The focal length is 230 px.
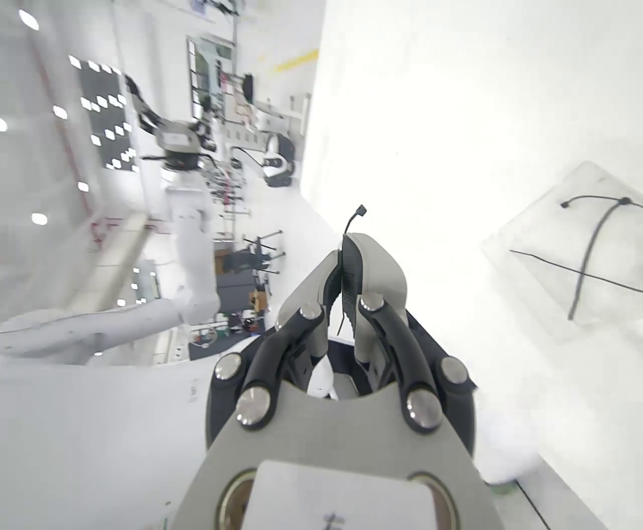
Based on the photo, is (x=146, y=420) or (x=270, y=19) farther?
(x=270, y=19)

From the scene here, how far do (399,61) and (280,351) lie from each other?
0.45 meters

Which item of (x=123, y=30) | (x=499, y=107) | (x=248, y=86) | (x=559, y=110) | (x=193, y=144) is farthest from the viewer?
(x=123, y=30)

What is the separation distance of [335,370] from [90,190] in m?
8.23

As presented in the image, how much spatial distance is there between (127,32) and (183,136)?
299.46 inches

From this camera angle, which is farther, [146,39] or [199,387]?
[146,39]

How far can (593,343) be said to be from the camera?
0.17m

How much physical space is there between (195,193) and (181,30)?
735.7 cm

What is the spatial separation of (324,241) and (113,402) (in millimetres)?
1973

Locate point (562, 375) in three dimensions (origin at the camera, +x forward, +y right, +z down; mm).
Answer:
(191, 189, 109)

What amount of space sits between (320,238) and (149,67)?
655.0 centimetres

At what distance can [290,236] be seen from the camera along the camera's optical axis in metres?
3.31

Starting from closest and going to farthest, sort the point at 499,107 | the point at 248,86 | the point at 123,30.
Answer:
1. the point at 499,107
2. the point at 248,86
3. the point at 123,30

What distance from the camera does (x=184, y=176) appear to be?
48.3 centimetres

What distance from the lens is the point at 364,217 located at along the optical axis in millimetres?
449

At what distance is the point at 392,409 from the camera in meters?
0.06

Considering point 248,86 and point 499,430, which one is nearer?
point 499,430

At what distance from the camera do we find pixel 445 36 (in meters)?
0.28

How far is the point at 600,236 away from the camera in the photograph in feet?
0.56

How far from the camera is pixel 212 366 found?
1.376 feet

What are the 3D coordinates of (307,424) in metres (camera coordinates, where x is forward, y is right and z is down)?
(0.057, -0.008, 0.045)

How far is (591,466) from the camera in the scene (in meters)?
0.17

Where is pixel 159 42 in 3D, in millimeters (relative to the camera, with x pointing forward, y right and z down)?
(5055, -4090, -4647)
